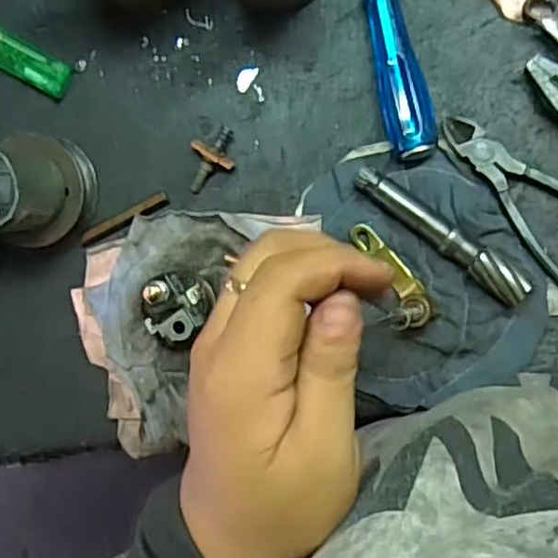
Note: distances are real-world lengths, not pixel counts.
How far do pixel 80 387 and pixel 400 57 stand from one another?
29.4 centimetres

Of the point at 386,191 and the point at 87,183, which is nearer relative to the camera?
the point at 386,191

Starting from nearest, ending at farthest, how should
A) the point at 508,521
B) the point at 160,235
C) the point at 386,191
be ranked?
the point at 508,521 < the point at 386,191 < the point at 160,235

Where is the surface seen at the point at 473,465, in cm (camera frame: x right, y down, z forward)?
(7.5, 7.2, 26.3)

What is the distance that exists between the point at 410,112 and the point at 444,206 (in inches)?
2.34

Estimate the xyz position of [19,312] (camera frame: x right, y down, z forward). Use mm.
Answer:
(-177, 22, 462)

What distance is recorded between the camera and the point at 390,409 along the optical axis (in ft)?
1.339

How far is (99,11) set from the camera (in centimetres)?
43.2

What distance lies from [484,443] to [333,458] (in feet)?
0.300

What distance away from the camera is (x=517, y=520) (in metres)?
0.215

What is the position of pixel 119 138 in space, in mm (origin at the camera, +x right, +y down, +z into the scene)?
(-107, -95, 445)

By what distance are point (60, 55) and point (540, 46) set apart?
11.89 inches

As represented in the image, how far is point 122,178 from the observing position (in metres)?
0.448

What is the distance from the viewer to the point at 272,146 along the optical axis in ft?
1.390

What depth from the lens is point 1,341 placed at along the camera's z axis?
46.8cm

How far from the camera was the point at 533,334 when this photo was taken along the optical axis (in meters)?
0.392

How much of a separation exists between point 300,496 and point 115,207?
0.285m

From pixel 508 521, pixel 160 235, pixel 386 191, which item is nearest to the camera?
pixel 508 521

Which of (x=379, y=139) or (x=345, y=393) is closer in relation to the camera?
(x=345, y=393)

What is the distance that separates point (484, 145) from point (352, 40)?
10.4cm

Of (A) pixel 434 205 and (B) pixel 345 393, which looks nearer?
(B) pixel 345 393

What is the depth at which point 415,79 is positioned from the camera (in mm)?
384

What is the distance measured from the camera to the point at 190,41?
42.5 cm
